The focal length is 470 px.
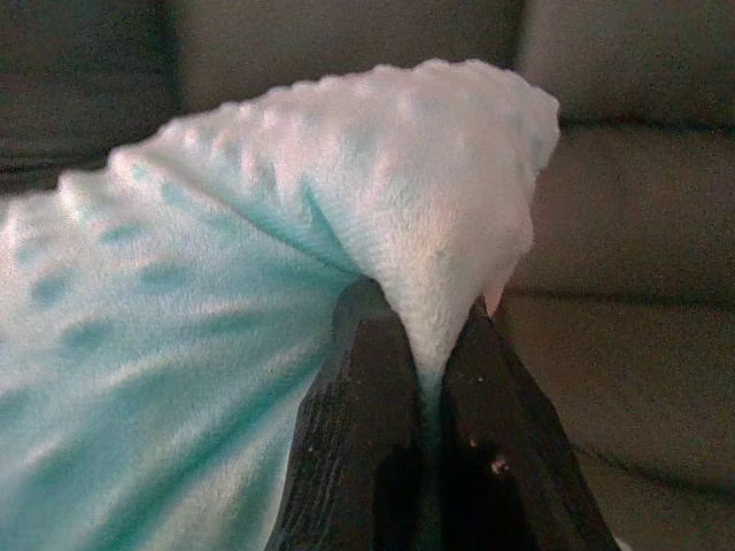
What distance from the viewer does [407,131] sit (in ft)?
0.343

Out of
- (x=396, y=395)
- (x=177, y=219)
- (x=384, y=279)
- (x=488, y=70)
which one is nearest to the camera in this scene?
(x=396, y=395)

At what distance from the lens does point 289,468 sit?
61 mm

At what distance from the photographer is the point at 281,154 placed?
0.375 feet

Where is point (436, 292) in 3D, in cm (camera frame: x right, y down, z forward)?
(1.1, 0.4, 7.4)

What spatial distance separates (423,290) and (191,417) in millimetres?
49

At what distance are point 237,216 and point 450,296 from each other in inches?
2.35

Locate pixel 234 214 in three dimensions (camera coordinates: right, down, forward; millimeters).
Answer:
(-32, -13, 111)

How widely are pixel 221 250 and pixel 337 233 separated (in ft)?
0.096

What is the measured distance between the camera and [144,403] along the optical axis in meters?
0.086

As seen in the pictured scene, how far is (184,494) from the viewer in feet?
0.255

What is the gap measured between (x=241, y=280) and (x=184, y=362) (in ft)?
0.071

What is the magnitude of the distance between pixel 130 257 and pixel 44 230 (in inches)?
1.16

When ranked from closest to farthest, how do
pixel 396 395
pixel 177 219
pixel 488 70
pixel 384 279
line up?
pixel 396 395 < pixel 384 279 < pixel 177 219 < pixel 488 70

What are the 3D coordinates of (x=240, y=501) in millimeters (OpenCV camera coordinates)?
(-21, 39, 77)

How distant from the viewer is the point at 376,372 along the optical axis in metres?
0.066

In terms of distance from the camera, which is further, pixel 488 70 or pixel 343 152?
pixel 488 70

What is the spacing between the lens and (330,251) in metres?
0.102

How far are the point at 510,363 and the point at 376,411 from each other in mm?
22

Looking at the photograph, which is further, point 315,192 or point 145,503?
point 315,192

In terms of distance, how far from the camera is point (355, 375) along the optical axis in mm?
66

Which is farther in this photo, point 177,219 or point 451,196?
point 177,219

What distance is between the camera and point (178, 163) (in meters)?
0.130
